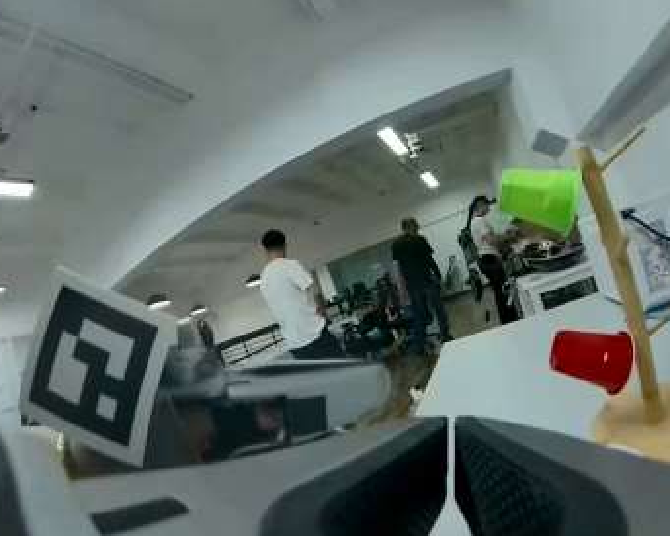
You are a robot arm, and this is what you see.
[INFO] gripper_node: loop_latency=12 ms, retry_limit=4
Question: how far past the point at (x=362, y=478) is the point at (x=651, y=110), depth-wise
Answer: Around 578 millimetres.

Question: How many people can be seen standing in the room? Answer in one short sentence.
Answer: There are three people standing in the room.

Question: Report the point-to-point distance between the tree near (x=631, y=294) and the point at (x=628, y=151).
Answer: Around 1500 millimetres.

Question: Give me the difference in range between the point at (x=571, y=45) and the point at (x=616, y=400), the first being farther.
Answer: Around 650 millimetres.

Question: Along the viewing direction, how far away is the tree near (x=631, y=294)?
Answer: Around 188 millimetres.

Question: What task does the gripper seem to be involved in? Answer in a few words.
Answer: Hanging cups on a wooden rack

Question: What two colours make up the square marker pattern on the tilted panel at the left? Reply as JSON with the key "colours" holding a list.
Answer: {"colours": ["black", "white"]}

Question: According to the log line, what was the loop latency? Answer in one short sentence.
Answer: The loop latency was 12 ms.

